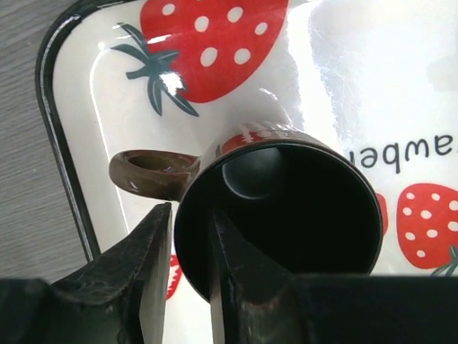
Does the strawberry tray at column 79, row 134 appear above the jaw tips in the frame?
Yes.
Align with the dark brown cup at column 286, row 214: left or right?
Right.
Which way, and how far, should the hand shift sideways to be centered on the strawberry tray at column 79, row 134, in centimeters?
Left 5.7 cm.
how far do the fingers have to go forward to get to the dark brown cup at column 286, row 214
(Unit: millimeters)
14 mm.
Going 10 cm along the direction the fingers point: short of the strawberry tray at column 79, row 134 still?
No.
